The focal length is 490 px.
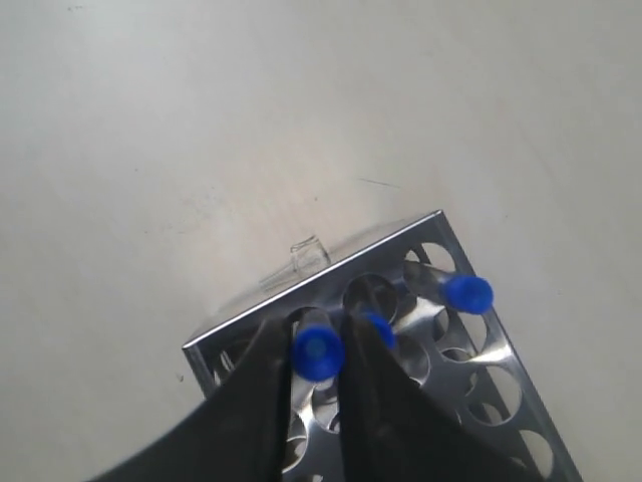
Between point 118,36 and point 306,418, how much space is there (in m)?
0.216

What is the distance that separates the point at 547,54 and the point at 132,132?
242mm

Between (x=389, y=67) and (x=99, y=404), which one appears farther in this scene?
(x=389, y=67)

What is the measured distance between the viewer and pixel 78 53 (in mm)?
262

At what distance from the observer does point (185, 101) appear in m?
0.267

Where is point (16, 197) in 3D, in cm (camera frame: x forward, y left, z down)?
(25.1, 15.2, -1.2)

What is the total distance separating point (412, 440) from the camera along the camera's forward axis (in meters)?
0.069

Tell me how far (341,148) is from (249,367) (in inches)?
7.83

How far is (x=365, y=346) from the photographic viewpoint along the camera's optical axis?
0.099 m

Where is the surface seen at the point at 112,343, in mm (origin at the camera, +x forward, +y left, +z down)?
(249, 104, 62)

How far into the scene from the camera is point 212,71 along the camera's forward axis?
0.887ft

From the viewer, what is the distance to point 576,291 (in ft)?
0.931

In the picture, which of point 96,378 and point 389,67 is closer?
point 96,378

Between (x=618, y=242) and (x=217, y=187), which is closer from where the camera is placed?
(x=217, y=187)

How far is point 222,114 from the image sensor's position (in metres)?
0.269

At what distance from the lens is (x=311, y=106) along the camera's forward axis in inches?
10.86

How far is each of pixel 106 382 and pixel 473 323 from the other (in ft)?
0.585
